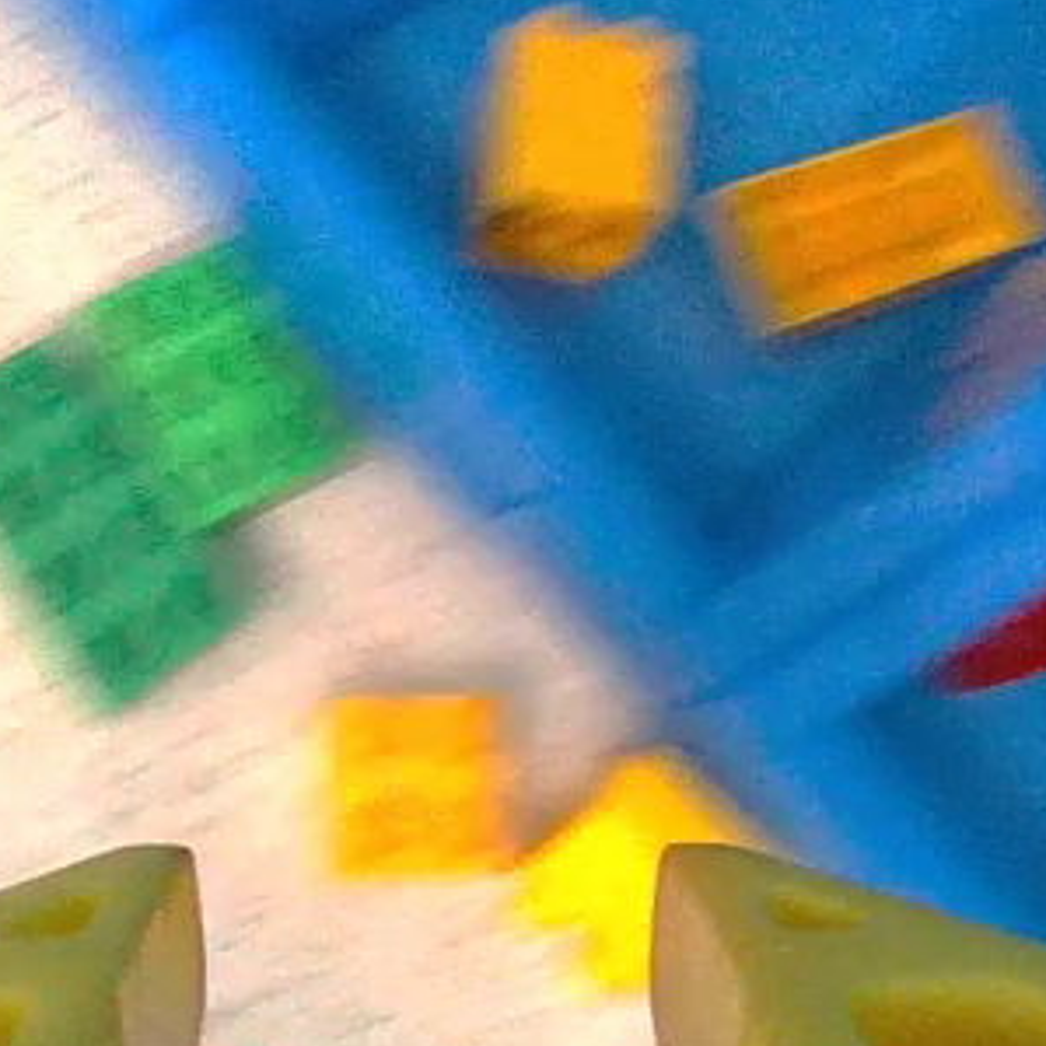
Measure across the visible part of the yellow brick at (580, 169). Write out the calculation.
Actual size ≈ 5.2 cm
Edges: (569, 279), (596, 21)
Size in pixels = √((596 − 569)² + (279 − 21)²) = 259 px
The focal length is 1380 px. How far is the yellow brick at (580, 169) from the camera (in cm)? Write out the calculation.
Depth = focal length × actual size ÷ size in pixels = 1380 × 5.2 ÷ 259 = 27.7 cm
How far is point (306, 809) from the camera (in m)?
0.253
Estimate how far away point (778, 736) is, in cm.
21.4
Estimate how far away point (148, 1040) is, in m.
0.076
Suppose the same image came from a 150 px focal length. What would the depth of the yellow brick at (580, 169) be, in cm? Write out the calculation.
Depth = focal length × actual size ÷ size in pixels = 150 × 5.2 ÷ 259 = 3.0 cm
